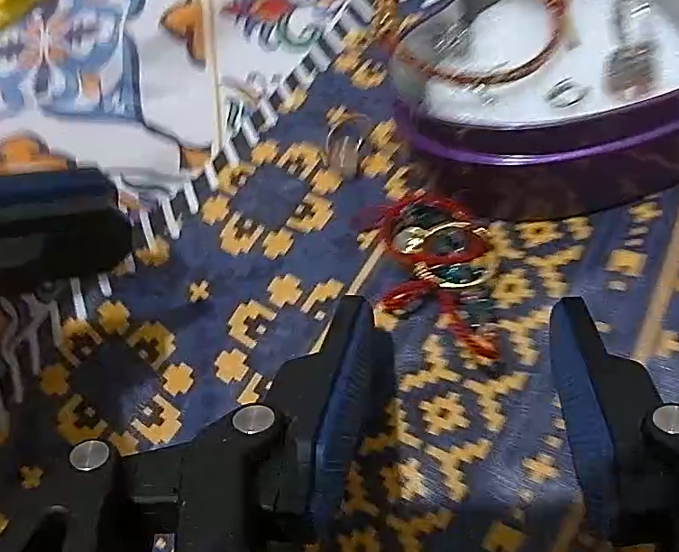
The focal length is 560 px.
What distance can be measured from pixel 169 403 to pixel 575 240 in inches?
4.46

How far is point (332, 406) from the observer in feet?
0.300

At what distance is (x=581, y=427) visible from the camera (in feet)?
0.290

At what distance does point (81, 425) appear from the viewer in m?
0.133

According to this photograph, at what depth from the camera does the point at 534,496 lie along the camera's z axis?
0.353 ft

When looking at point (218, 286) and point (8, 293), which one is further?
point (218, 286)

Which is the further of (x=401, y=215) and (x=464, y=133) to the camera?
(x=401, y=215)

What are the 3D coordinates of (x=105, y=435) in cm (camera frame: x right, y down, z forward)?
(-6.2, 4.3, 13.4)

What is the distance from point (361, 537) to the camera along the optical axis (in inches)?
4.40

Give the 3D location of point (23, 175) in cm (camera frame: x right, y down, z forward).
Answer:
(-7.6, -2.0, 11.6)

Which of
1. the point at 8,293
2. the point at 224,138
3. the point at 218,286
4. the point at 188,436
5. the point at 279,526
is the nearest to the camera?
the point at 279,526

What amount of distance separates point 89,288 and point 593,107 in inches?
5.76

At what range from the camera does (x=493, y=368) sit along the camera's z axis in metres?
0.124

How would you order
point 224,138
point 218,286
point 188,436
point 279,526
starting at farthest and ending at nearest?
point 224,138, point 218,286, point 188,436, point 279,526

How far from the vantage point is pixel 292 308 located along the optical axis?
0.483 feet

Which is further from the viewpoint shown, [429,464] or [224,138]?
[224,138]

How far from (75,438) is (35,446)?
0.042ft

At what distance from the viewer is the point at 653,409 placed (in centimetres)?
7.6

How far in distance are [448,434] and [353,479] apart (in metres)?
0.023

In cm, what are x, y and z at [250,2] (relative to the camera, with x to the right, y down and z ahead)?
(-4.0, -10.6, 20.2)

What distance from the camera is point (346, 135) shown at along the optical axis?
0.173m

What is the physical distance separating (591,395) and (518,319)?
0.143 feet

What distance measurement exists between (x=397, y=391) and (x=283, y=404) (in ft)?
0.140
